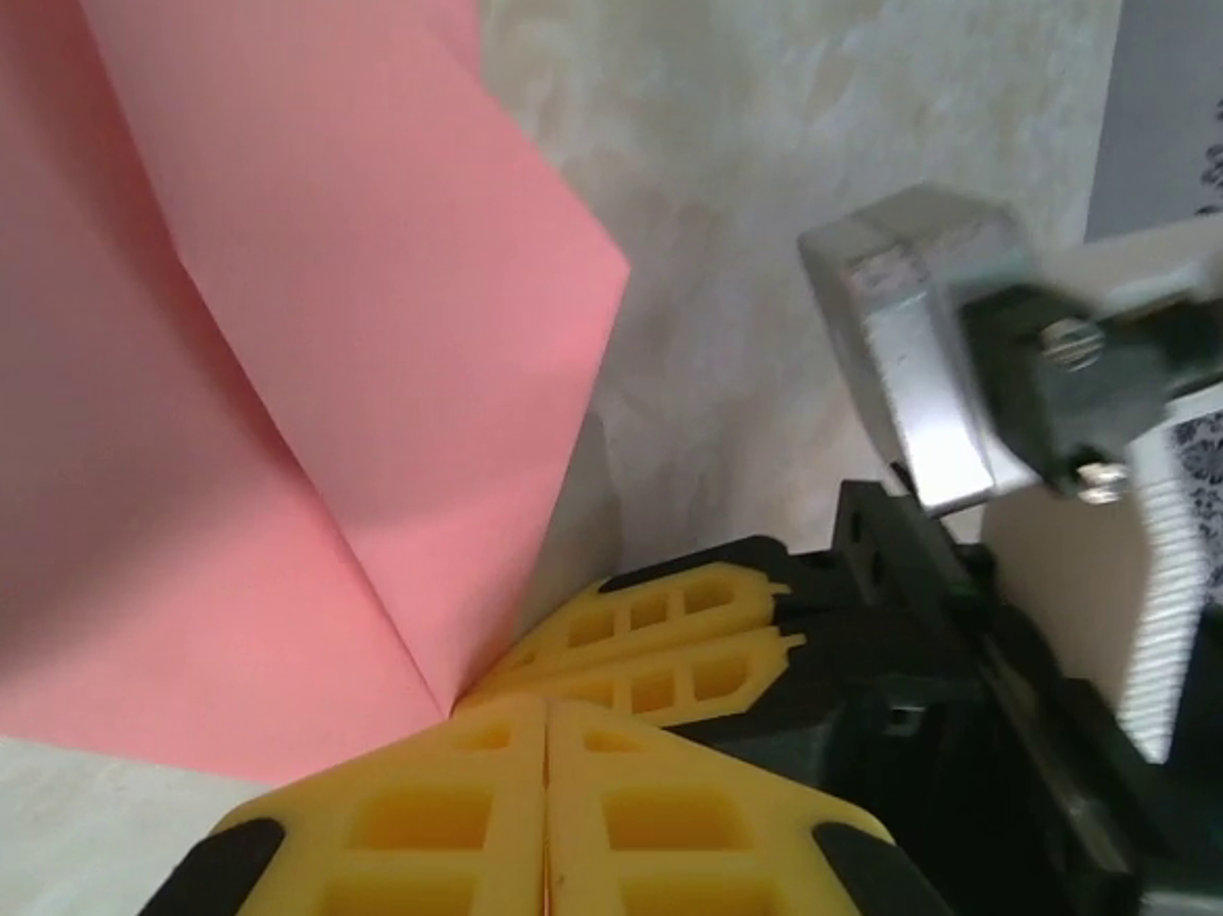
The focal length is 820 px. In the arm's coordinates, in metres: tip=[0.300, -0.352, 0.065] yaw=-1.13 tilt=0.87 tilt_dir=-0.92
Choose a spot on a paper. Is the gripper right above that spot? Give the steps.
Paper: at (243, 347)
Where the gripper would land: (302, 599)
Offset right in the picture ≈ -0.006 m
Offset up in the picture ≈ 0.039 m
Picture right, in the arm's axes = (cos(yaw), sin(yaw)) = (cos(-1.13), sin(-1.13)) = (0.427, -0.904)
Picture up, in the arm's axes = (-sin(yaw), cos(yaw)) = (0.904, 0.427)
Move = offset right × picture right + offset up × picture up = -0.006 × (0.427, -0.904) + 0.039 × (0.904, 0.427) = (0.033, 0.022) m
Goal = tip + move = (0.300, -0.352) + (0.033, 0.022) = (0.333, -0.330) m
Distance to move = √(0.033² + 0.022²) = 0.040 m
Lined up (within 0.02 m)? 0.040 ≥ 0.02, so no
